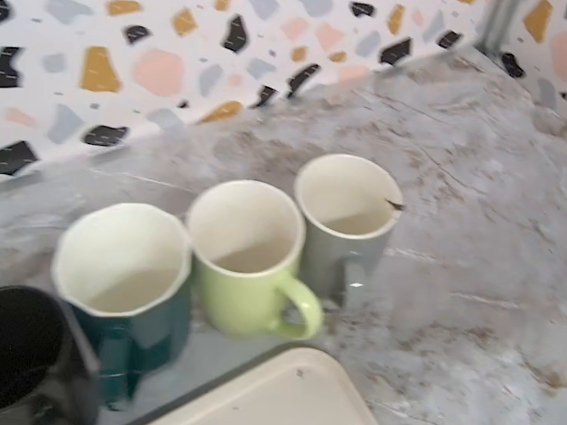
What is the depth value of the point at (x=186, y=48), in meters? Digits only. 0.541
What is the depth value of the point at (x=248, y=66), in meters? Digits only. 0.594
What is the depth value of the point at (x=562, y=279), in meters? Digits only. 0.483
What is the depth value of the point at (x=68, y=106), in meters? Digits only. 0.517
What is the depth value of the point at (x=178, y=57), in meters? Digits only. 0.543
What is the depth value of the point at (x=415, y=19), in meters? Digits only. 0.680
